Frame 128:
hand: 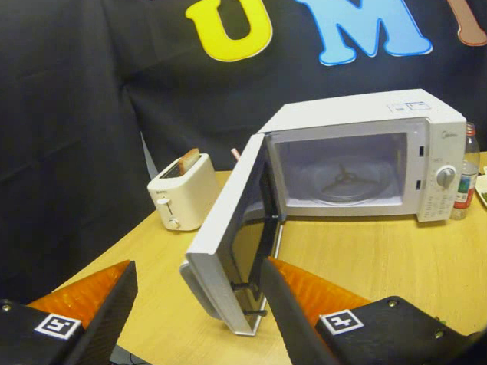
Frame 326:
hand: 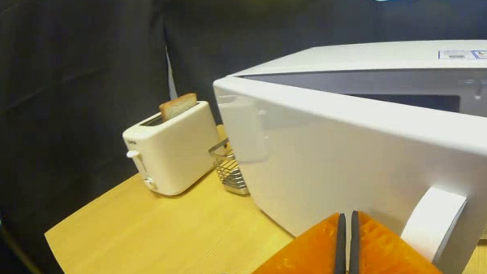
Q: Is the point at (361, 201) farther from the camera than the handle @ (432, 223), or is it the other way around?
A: point at (361, 201)
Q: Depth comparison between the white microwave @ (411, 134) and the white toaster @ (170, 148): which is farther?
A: white toaster
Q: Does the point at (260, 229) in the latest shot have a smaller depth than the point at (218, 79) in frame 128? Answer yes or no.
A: yes
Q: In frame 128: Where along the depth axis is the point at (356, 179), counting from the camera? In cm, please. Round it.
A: 57
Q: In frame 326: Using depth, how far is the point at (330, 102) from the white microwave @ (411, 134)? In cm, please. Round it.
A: 6
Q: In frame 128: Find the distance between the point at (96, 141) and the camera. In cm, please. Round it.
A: 86
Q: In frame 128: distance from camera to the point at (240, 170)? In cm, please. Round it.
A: 35
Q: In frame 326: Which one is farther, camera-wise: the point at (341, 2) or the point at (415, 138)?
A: point at (341, 2)
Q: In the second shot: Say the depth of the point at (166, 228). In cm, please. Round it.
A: 46
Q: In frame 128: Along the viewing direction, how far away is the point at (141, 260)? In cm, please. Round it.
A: 57
